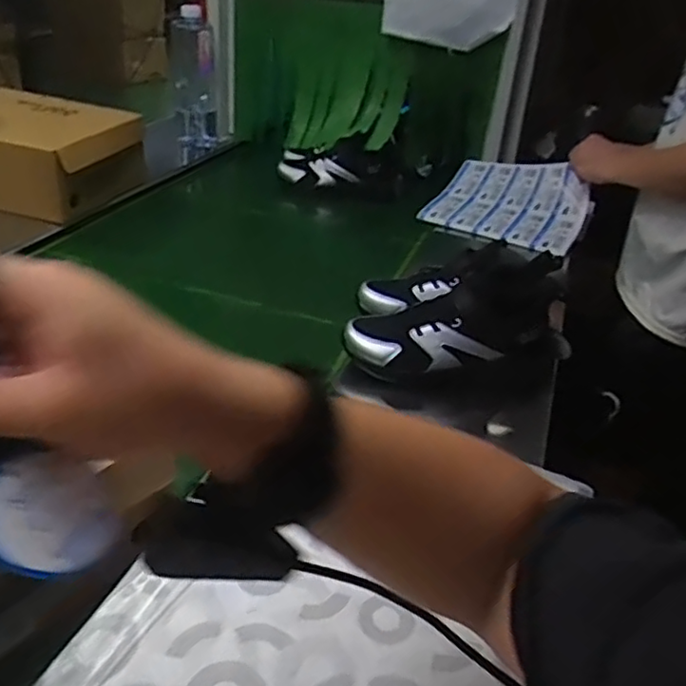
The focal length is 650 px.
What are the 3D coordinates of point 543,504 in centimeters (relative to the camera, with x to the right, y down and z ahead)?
(9.7, 7.8, 31.5)

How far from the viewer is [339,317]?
1.392 meters

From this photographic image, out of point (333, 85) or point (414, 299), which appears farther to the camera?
point (333, 85)

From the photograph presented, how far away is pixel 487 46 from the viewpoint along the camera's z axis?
3.570 feet

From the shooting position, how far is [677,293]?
846 mm

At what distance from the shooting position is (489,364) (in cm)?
68.9

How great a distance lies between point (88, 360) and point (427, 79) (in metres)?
1.101

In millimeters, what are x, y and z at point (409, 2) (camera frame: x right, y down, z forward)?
(111, -571, 1090)

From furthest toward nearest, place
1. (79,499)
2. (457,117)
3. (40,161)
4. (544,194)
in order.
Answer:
(457,117)
(544,194)
(40,161)
(79,499)

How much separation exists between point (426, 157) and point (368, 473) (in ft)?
3.618

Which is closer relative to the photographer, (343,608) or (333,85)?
(343,608)

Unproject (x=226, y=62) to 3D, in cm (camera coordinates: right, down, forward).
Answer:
(-23.1, -55.8, 129.2)

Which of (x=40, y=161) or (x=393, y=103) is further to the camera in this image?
(x=393, y=103)

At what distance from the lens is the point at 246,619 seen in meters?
0.411

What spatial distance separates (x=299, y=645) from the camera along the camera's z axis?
0.398m

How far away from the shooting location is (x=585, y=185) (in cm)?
95.6

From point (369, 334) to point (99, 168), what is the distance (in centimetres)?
57.3

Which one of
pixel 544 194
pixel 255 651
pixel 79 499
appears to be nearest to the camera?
pixel 79 499

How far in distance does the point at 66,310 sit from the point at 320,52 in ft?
3.748

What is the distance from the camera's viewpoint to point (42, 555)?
0.741 ft

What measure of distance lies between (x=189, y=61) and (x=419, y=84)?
17.89 inches

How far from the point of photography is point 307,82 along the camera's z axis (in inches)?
49.76

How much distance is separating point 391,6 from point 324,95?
213 millimetres
